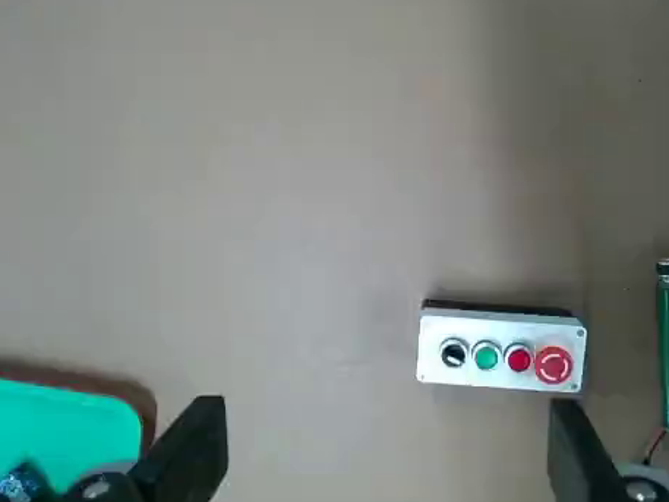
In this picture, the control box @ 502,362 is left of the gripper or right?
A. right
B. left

A. right

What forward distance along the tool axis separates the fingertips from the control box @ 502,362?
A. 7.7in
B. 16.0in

B. 16.0in

